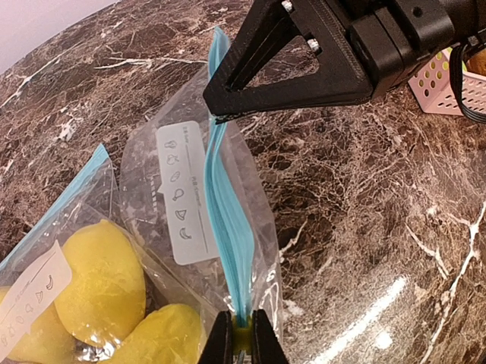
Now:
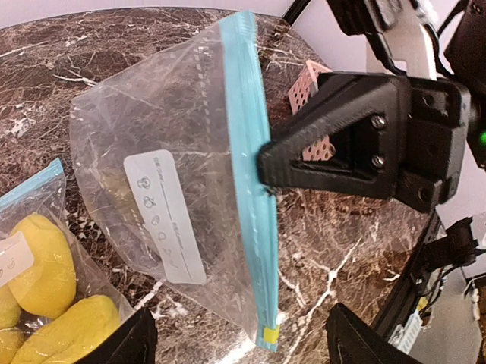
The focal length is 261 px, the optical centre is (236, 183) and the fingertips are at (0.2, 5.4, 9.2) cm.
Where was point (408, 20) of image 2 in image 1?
out of view
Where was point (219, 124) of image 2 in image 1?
out of view
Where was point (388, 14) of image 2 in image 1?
out of view
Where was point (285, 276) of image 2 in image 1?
[422, 241]
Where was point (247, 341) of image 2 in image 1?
[383, 336]
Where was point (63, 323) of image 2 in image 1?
[128, 348]
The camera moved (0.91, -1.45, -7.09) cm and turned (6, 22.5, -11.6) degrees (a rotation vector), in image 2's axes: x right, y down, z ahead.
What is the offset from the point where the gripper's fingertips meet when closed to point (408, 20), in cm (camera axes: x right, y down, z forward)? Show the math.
Same point in image 1: out of view, so can't triangulate
Depth by eye ≈ 9.8 cm
Right of the camera ≈ 9.0 cm
Down from the camera ≈ -8.6 cm
Offset = (right, down, depth) - fingertips = (9.0, -8.6, 9.8) - (0.2, 5.4, 9.2) = (8.8, -14.0, 0.6) cm
Is that point where the fingertips would close? no
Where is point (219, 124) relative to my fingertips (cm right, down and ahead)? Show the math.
Same point in image 1: out of view, so can't triangulate
Depth by eye ≈ 11.3 cm
Right of the camera = (x - centre x) · depth / focal length = (219 - 236) · 11.3 / 261 = -0.7 cm
Down from the camera = (y - centre y) · depth / focal length = (124 - 183) · 11.3 / 261 = -2.6 cm
Offset = (right, down, depth) - fingertips = (-0.7, -2.6, 11.3) - (0.2, 5.4, 9.2) = (-0.9, -8.0, 2.1) cm
Is that point where the fingertips would close? no
